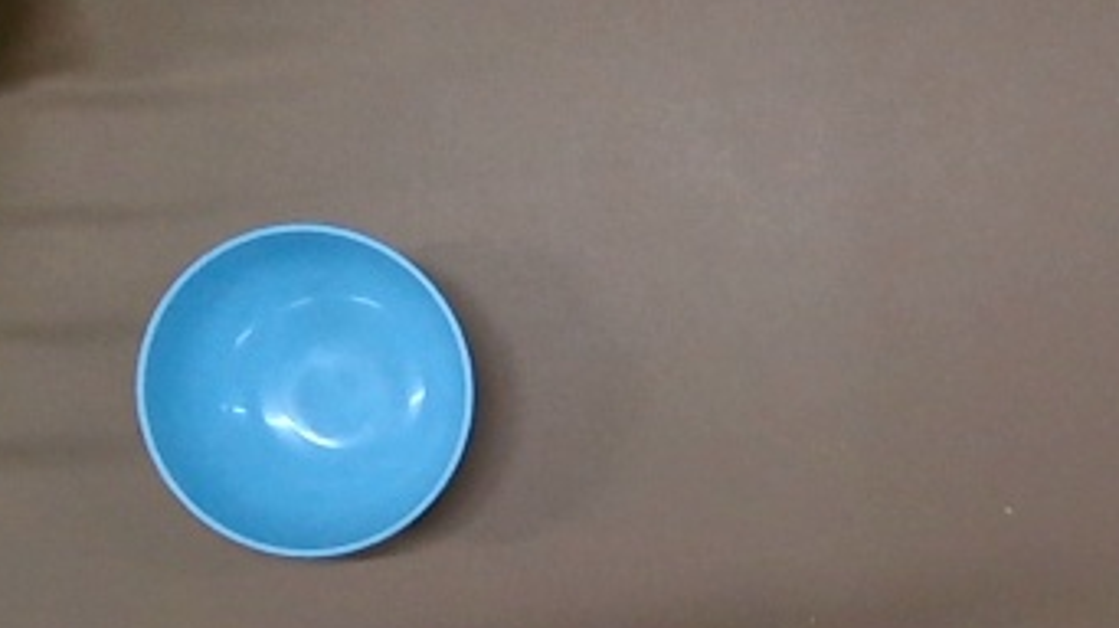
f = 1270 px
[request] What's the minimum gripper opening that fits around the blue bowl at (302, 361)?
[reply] About 133 millimeters, judging by the image.
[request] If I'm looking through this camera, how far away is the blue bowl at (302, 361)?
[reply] Depth: 545 millimeters.
